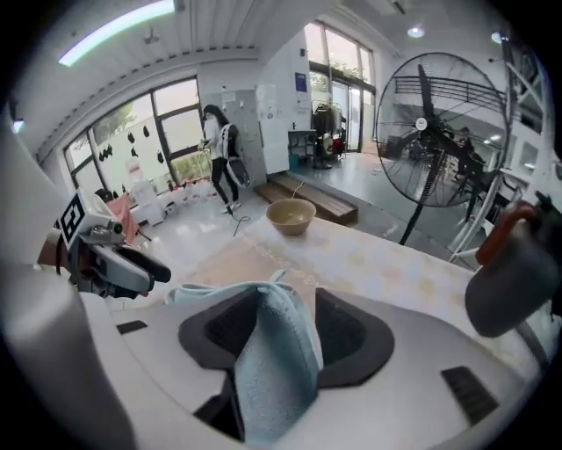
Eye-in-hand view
Tell me the distance from the viewpoint to the surface at (196,179). Round it.
8 ft

Estimate depth: the surface at (269,185). Round it.
8 ft

How far apart, point to point, are the surface at (340,131) and the surface at (172,258)? Round it.
15 ft

Is the separation between the surface at (340,131) and the camera under 7.9 ft? Reply YES or NO.
NO

From where this photo was taken, how far away is the surface at (172,258)? Round it.
5 ft

How much farther into the scene does the surface at (187,180) lie than the surface at (371,283)? Round it.
8 ft

